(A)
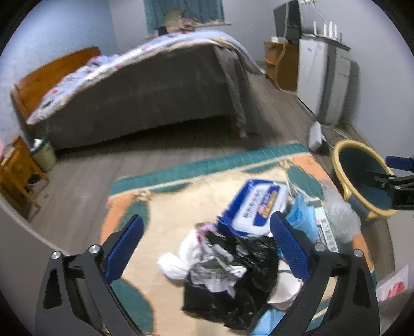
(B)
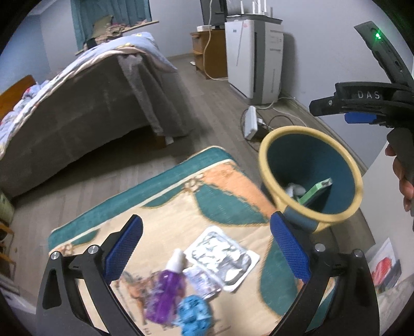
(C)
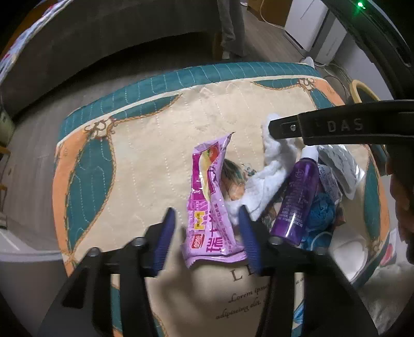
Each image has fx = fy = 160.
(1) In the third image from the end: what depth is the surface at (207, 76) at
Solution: 58.9 cm, roughly.
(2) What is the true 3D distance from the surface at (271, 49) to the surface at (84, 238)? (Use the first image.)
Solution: Approximately 206.8 cm.
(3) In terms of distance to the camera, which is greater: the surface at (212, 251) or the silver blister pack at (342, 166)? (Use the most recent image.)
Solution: The silver blister pack at (342, 166) is deeper.
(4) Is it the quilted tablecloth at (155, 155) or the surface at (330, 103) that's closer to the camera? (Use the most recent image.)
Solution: The quilted tablecloth at (155, 155) is in front.
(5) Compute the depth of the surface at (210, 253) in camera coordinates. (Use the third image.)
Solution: 11.5 cm from the camera.
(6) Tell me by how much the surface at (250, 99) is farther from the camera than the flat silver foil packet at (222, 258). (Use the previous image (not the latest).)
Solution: Approximately 70.2 cm.
